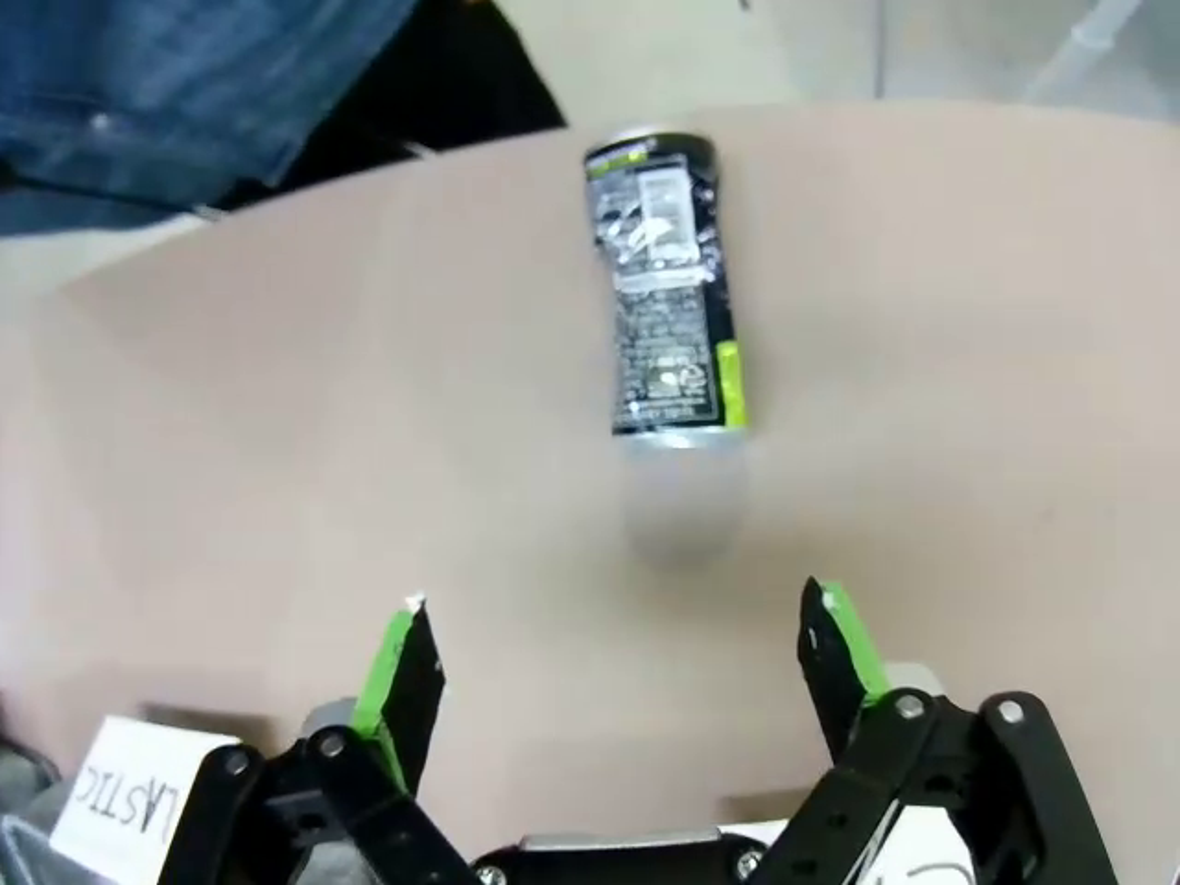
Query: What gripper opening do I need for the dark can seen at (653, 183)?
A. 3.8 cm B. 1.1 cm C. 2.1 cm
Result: A
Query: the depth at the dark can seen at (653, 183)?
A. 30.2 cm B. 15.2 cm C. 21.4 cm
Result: C
